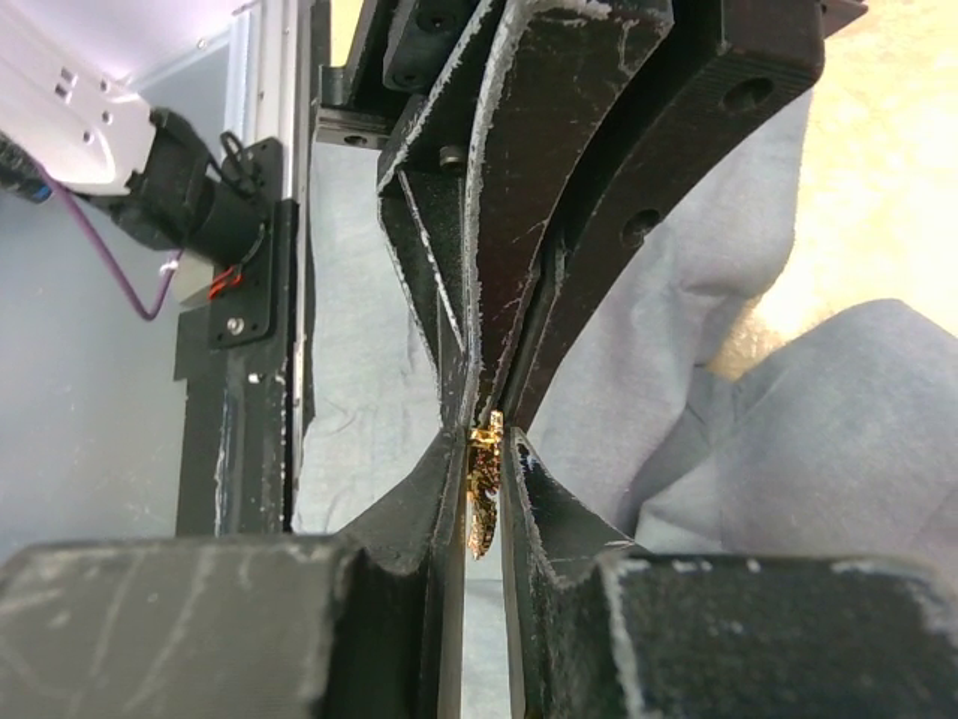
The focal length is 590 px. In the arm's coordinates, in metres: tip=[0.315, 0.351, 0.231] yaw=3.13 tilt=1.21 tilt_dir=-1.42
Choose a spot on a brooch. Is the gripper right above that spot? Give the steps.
Brooch: at (482, 486)
Spot straight below the gripper: (596, 485)
Error right in the picture ≈ 0.002 m
Error up in the picture ≈ -0.013 m
Picture right, in the arm's axes = (cos(yaw), sin(yaw)) = (cos(3.13), sin(3.13)) = (-1.000, 0.012)
Picture up, in the arm's axes = (-sin(yaw), cos(yaw)) = (-0.012, -1.000)
Move = error right × picture right + error up × picture up = 0.002 × (-1.000, 0.012) + (-0.013) × (-0.012, -1.000) = (-0.002, 0.013) m
New position = tip + move = (0.315, 0.351) + (-0.002, 0.013) = (0.313, 0.364) m
Length of the move = √((-0.002)² + 0.013²) = 0.013 m
Lined up (within 0.02 m)? 0.013 < 0.02, so yes
